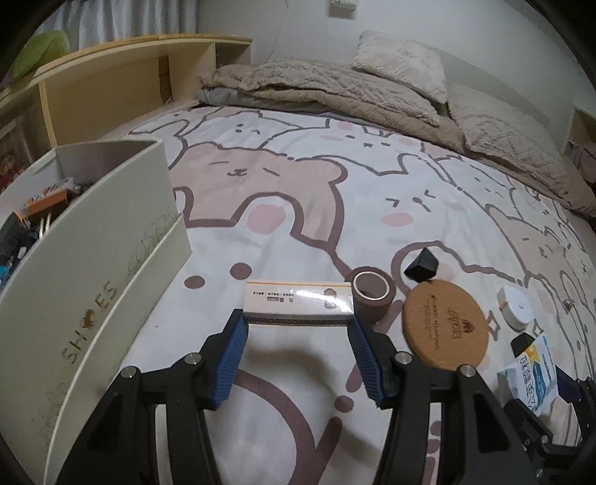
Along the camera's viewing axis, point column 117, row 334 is 12.0 cm out.
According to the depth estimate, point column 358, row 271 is 18.2 cm from the camera.
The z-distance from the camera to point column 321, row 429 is 11.5 cm.
